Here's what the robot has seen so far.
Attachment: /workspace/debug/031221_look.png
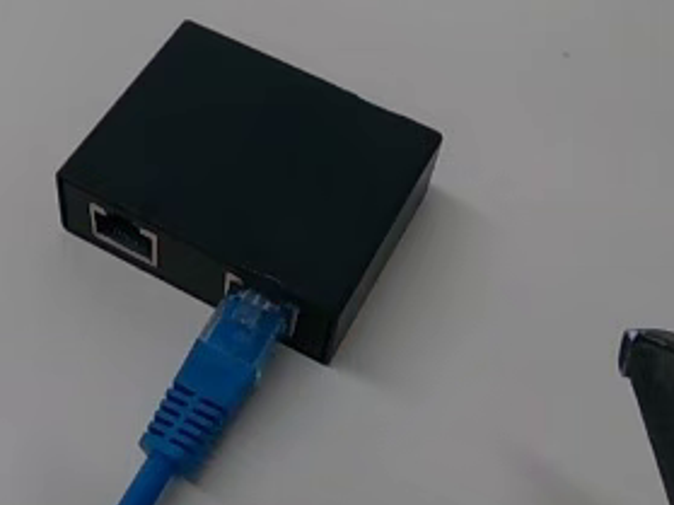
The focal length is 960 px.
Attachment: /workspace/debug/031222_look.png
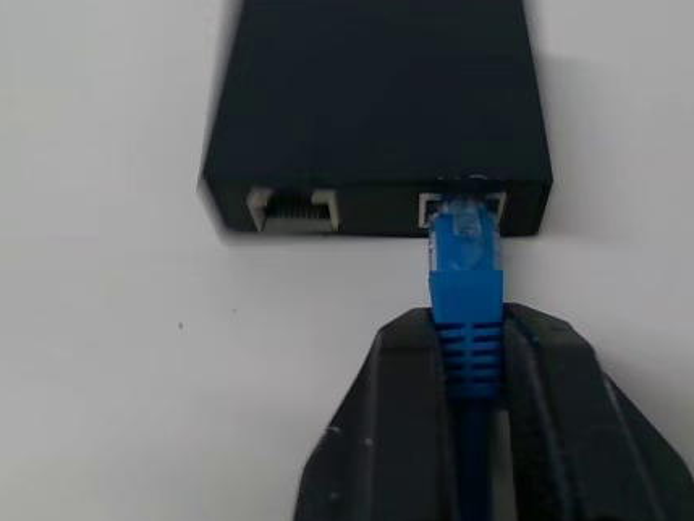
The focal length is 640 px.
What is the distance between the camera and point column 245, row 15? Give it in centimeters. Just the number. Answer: 11.1
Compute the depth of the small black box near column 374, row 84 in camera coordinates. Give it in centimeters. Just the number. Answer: 10.2
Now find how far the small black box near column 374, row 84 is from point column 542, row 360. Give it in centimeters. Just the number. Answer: 5.2
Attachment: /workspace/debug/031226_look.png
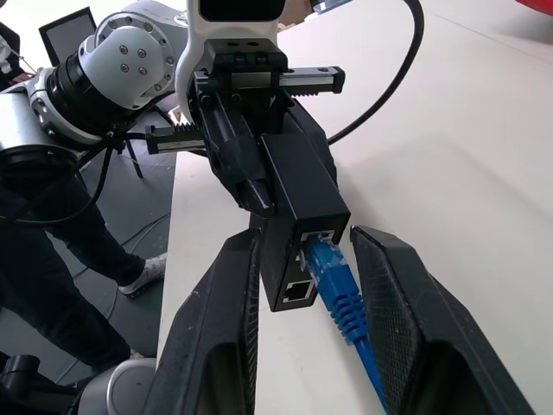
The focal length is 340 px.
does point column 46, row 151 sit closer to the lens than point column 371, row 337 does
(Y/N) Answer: N.
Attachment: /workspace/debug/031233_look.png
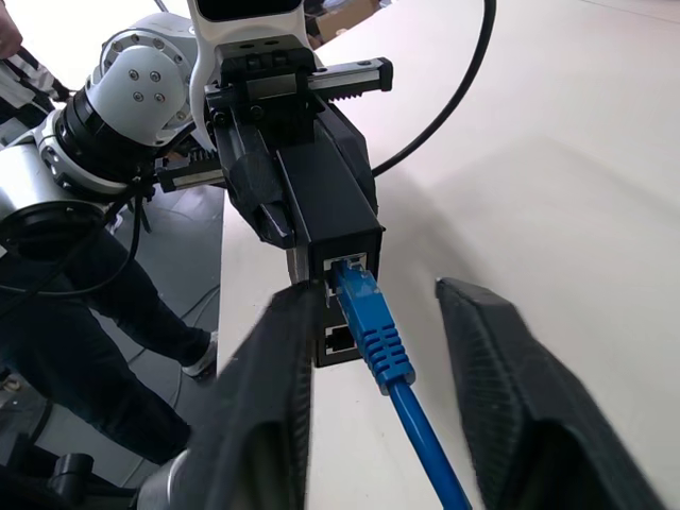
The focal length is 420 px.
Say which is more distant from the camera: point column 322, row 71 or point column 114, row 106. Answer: point column 114, row 106
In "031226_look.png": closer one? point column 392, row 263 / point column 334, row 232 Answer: point column 392, row 263
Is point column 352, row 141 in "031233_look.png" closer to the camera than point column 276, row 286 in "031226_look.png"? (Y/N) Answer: N.
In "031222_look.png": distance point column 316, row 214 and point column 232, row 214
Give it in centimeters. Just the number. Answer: 1.3
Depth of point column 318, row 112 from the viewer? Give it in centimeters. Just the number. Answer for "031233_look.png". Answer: 15.9
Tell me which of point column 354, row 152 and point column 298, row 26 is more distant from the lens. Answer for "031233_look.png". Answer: point column 298, row 26
